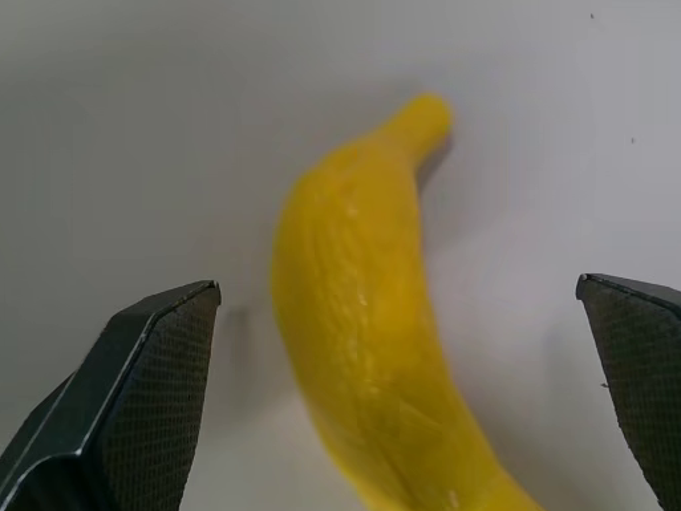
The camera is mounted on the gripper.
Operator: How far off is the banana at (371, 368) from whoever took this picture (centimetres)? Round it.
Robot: The depth is 8 cm.
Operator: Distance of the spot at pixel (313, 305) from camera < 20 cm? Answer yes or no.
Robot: yes
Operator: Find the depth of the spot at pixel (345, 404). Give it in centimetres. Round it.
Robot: Somewhere near 9 cm.
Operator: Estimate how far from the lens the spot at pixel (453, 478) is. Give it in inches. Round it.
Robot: About 3 in.
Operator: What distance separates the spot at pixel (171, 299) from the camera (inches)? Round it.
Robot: 3 in from the camera.
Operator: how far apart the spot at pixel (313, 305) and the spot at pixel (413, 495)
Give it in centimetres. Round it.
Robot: I'd say 4 cm.
